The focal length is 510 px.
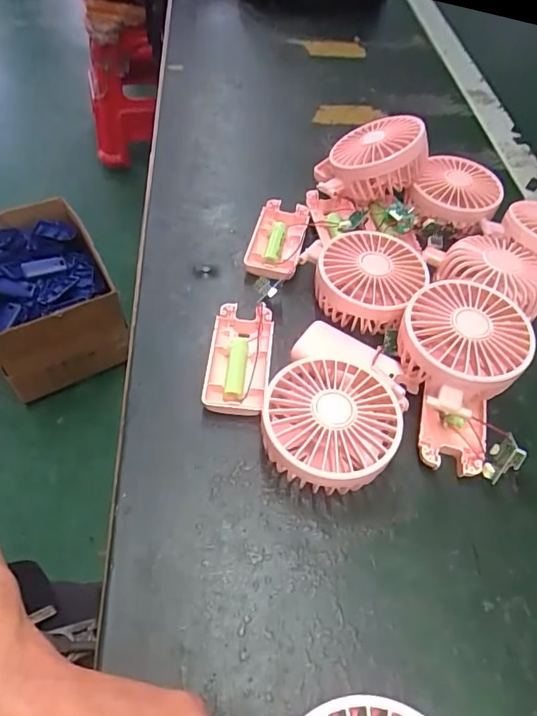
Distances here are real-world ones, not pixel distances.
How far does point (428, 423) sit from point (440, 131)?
48.3 centimetres

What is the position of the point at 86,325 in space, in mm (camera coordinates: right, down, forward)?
(-372, -66, 1032)

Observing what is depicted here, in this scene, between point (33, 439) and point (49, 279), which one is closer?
point (49, 279)

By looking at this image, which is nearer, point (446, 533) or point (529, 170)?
point (446, 533)

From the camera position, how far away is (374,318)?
391 millimetres

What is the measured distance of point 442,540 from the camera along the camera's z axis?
317mm

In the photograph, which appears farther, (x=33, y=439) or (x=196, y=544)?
(x=33, y=439)

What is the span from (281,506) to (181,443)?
81mm

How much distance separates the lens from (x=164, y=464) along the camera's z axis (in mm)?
338

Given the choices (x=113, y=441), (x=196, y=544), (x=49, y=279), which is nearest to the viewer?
(x=196, y=544)

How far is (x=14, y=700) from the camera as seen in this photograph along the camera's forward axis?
0.192 metres

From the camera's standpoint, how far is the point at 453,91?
2.247 ft

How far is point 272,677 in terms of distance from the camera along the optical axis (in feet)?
0.880

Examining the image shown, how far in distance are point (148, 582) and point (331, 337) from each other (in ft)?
0.704

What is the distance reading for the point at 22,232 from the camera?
1149 millimetres

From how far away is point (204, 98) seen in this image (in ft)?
2.356

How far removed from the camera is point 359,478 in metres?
0.298

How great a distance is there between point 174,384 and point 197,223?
185mm

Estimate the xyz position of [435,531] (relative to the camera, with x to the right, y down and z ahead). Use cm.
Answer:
(10.6, 11.0, 32.1)

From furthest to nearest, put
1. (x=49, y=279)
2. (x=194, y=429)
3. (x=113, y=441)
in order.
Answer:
(x=113, y=441) > (x=49, y=279) > (x=194, y=429)

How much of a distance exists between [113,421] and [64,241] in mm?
438

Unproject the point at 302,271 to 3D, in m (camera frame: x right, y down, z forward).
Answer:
(0.029, -0.074, 0.433)

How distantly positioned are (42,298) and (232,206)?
72.5cm
